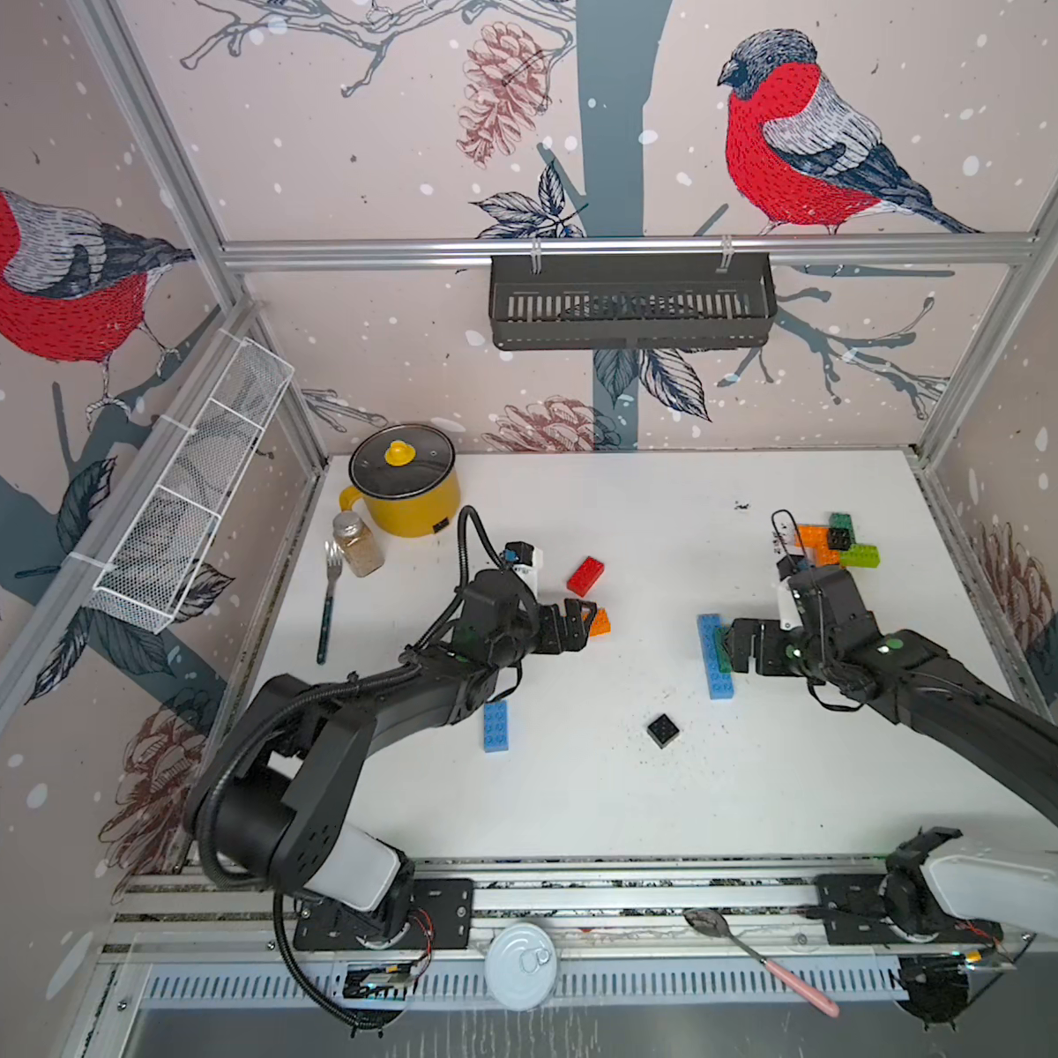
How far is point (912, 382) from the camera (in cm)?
115.5
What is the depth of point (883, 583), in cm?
104.0
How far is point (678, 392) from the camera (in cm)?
117.9
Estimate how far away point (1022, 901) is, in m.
0.54
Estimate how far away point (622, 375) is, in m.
1.15
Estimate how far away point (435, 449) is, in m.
1.07
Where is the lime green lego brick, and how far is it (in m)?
(859, 555), 1.033 m
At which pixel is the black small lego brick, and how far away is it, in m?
(661, 730), 0.870 m
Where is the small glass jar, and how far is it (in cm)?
(361, 554), 102.0 cm
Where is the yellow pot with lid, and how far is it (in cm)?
(402, 478), 111.1 cm
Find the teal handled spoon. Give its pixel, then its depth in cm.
(333, 557), 107.4 cm
